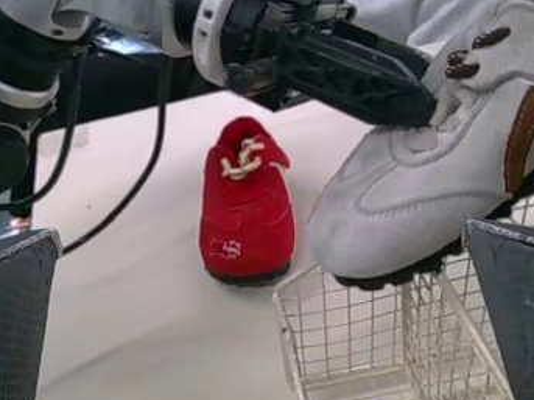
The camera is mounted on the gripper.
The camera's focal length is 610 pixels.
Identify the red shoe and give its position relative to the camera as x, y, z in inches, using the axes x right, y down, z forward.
[0.6, 0.0, 17.6]
